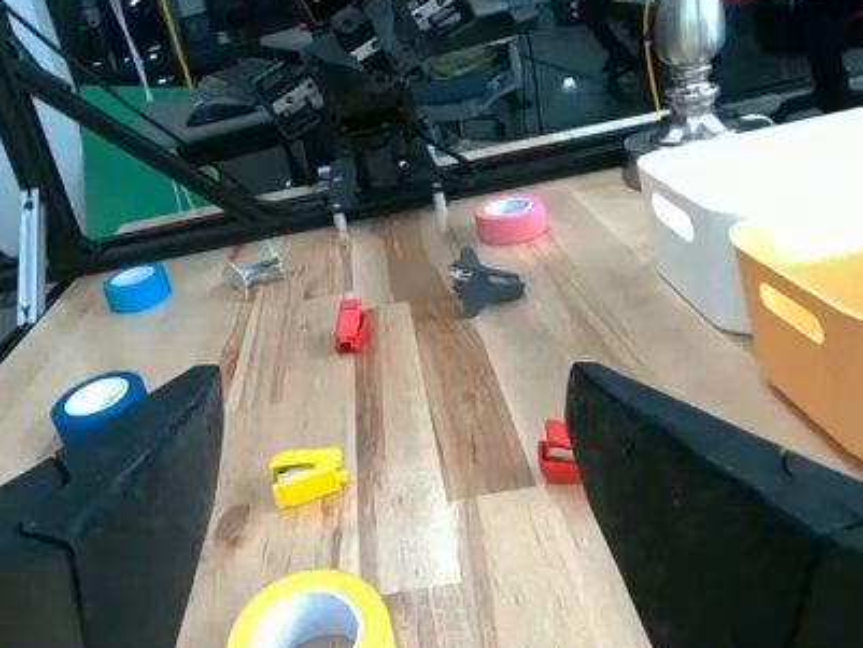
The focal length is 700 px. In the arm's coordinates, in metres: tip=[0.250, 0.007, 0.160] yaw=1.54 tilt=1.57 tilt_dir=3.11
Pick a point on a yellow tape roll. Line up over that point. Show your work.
Yellow tape roll: at (319, 603)
Spot straight below the gripper: below the image
Gap right in the image ≈ -0.055 m
Gap up in the image ≈ 0.114 m
Image right, in the arm's axes = (cos(yaw), sin(yaw)) = (cos(1.54), sin(1.54)) = (0.031, 1.000)
Image up, in the arm's axes = (-sin(yaw), cos(yaw)) = (-1.000, 0.031)
Move = gap right × image right + gap up × image up = -0.055 × (0.031, 1.000) + 0.114 × (-1.000, 0.031) = (-0.116, -0.051) m
Target = tip + move = (0.250, 0.007) + (-0.116, -0.051) = (0.134, -0.044) m
Length of the move = √((-0.116)² + (-0.051)²) = 0.127 m
Lined up before moving (within 0.02 m)? 0.127 ≥ 0.02, so no
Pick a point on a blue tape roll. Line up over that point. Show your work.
Blue tape roll: at (104, 397)
Spot straight below the gripper: below the image
Gap right in the image ≈ -0.204 m
Gap up in the image ≈ 0.305 m
Image right, in the arm's axes = (cos(yaw), sin(yaw)) = (cos(1.54), sin(1.54)) = (0.031, 1.000)
Image up, in the arm's axes = (-sin(yaw), cos(yaw)) = (-1.000, 0.031)
Move = gap right × image right + gap up × image up = -0.204 × (0.031, 1.000) + 0.305 × (-1.000, 0.031) = (-0.311, -0.195) m
Target = tip + move = (0.250, 0.007) + (-0.311, -0.195) = (-0.061, -0.188) m
Length of the move = √((-0.311)² + (-0.195)²) = 0.367 m
Lined up before moving (within 0.02 m)? 0.367 ≥ 0.02, so no
